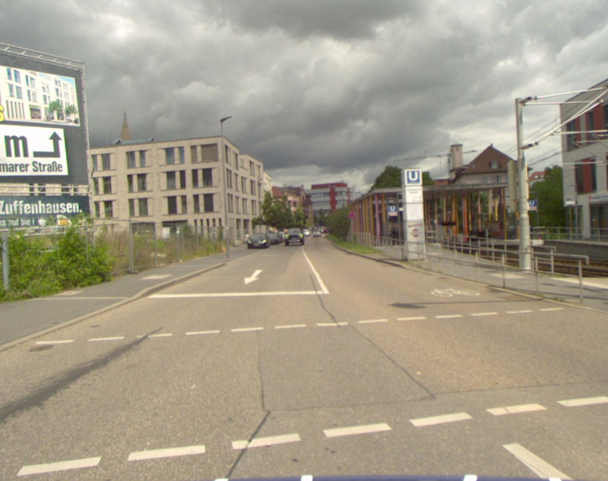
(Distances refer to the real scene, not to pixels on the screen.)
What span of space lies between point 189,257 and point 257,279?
11.8 m

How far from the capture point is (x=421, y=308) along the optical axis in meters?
10.2

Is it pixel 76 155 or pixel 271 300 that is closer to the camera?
pixel 271 300

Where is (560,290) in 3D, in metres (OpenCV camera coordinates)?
(6.70, 1.30, 12.63)

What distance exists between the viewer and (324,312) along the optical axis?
9.88m

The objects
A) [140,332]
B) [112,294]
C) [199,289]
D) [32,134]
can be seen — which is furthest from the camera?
[32,134]

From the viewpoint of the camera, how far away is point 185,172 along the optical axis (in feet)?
216

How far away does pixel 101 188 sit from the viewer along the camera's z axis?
6885 centimetres

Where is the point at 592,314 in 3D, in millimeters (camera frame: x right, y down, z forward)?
(5368, 1369, 8991)

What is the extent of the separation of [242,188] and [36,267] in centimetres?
6255

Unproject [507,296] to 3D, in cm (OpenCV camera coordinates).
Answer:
(483, 133, 1148)

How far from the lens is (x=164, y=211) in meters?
66.7

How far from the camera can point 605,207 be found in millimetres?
38645

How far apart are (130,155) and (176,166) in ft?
24.4

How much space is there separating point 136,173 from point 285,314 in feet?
207

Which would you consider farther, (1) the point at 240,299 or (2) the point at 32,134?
(2) the point at 32,134

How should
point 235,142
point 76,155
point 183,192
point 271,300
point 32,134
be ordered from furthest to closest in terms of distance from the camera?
1. point 235,142
2. point 183,192
3. point 76,155
4. point 32,134
5. point 271,300

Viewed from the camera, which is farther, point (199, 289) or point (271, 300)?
point (199, 289)

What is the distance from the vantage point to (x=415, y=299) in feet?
37.7

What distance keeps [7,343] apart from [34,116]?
33.9 feet

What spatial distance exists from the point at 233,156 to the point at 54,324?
62.0m

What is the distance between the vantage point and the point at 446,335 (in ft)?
25.2

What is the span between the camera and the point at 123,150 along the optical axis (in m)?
67.7
